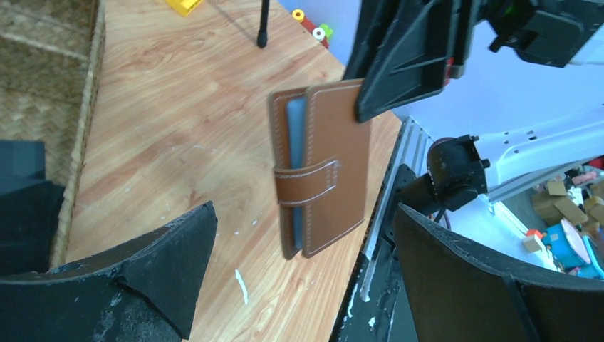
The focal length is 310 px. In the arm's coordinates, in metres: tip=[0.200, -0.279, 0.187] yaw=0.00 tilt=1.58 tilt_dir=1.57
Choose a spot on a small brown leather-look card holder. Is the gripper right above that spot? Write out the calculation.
Small brown leather-look card holder: at (325, 171)
Going straight down, the gripper lands at: (197, 305)
Offset right in the picture ~ 0.014 m
Offset up in the picture ~ 0.030 m
Picture right, in the arm's axes = (cos(yaw), sin(yaw)) = (cos(0.00), sin(0.00)) = (1.000, 0.000)
Picture up, in the arm's axes = (-sin(yaw), cos(yaw)) = (0.000, 1.000)
Move = offset right * picture right + offset up * picture up = 0.014 * (1.000, 0.000) + 0.030 * (0.000, 1.000) = (0.014, 0.030) m
Goal = tip + move = (0.200, -0.279) + (0.014, 0.030) = (0.214, -0.249) m
Distance to move = sqrt(0.014**2 + 0.030**2) = 0.033 m
Lined up (within 0.02 m)? 0.033 >= 0.02, so no
